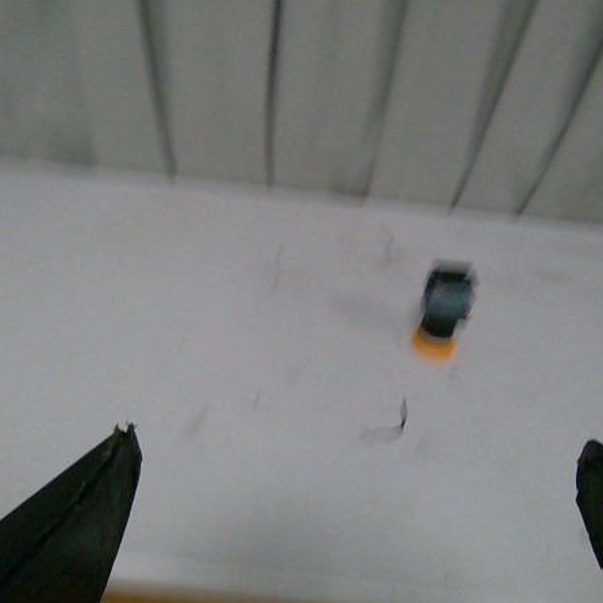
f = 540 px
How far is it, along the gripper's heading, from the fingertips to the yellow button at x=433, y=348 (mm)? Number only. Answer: 308
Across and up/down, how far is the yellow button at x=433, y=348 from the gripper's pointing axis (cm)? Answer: right 10.3 / down 18.0
